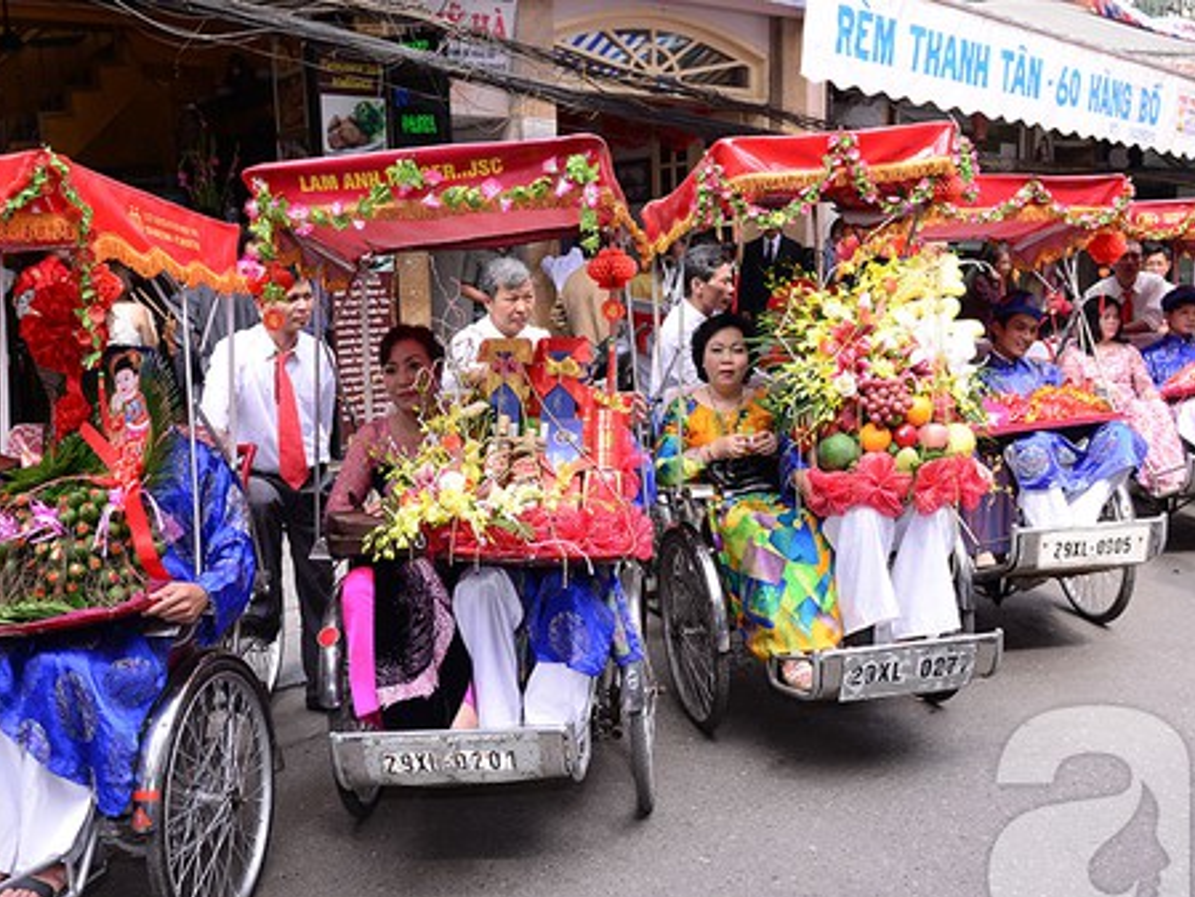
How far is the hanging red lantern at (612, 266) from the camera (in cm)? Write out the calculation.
Edge pixels: (596, 253), (628, 285)
Actual size ~ 14.7 cm
Size in pixels = sqrt((628 - 596)**2 + (285 - 253)**2) = 45 px
Focal length ~ 1210 px
Distance = focal length * actual size / size in pixels = 1210 * 14.7 / 45 = 395.3 cm
